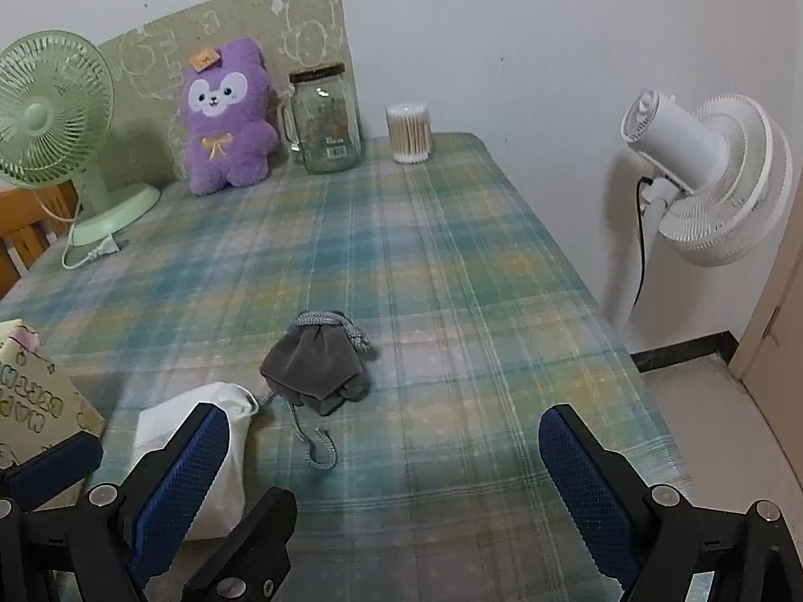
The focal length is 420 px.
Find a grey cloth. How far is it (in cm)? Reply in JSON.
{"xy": [313, 367], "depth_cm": 21.4}
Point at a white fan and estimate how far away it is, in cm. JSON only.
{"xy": [720, 194], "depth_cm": 42.1}
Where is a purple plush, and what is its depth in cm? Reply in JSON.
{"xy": [223, 101], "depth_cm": 48.6}
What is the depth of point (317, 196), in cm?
47.1
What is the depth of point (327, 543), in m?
0.165
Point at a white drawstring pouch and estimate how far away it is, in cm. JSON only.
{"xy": [219, 513], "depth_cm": 16.2}
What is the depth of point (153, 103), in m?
0.549
